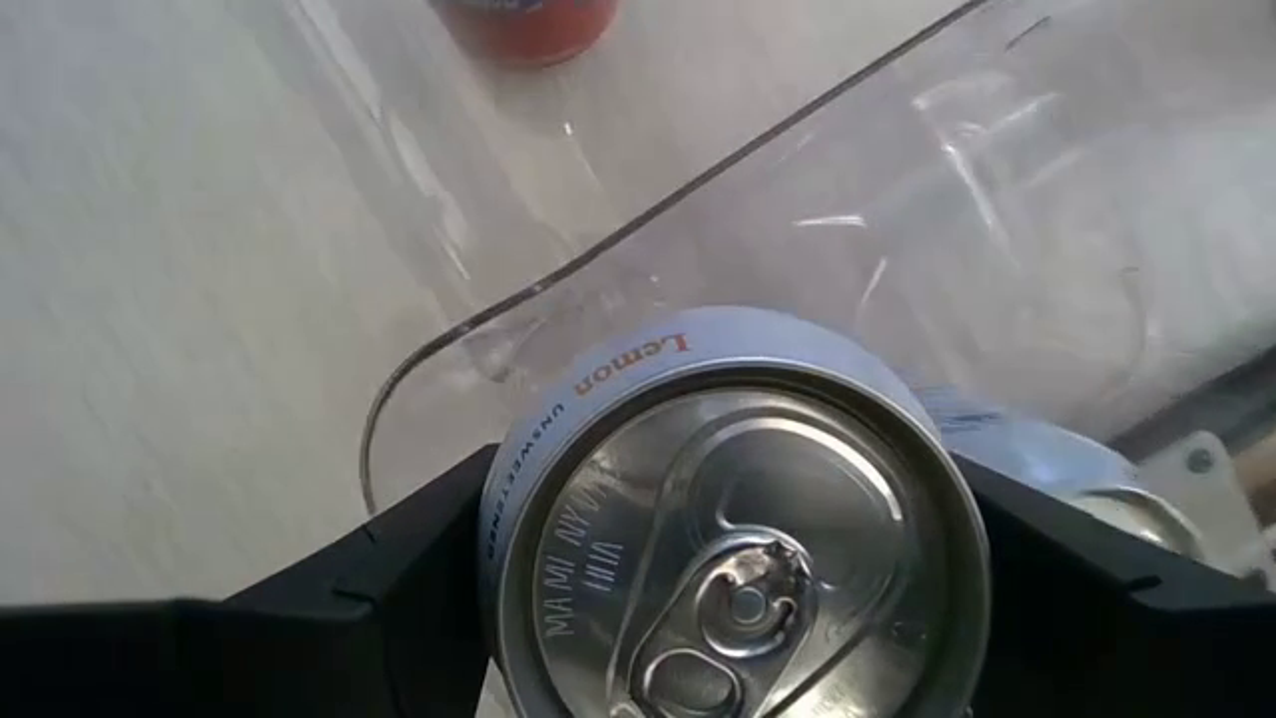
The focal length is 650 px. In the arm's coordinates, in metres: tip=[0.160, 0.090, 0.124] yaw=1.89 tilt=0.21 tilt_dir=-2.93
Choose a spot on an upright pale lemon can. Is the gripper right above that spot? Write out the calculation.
Upright pale lemon can: pixel (728, 539)
Going straight down, the gripper lands at: (711, 470)
Gap right in the image: about -0.002 m
Gap up in the image: about 0.003 m
Image right, in the arm's axes = (cos(yaw), sin(yaw)) = (cos(1.89), sin(1.89)) = (-0.314, 0.949)
Image up, in the arm's axes = (-sin(yaw), cos(yaw)) = (-0.949, -0.314)
Move = gap right * image right + gap up * image up = -0.002 * (-0.314, 0.949) + 0.003 * (-0.949, -0.314) = (-0.002, -0.003) m
Target = tip + move = (0.160, 0.090) + (-0.002, -0.003) = (0.158, 0.087) m
Distance to move = sqrt((-0.002)^2 + (-0.003)^2) = 0.004 m
Lined up (within 0.02 m)? 0.004 < 0.02, so yes
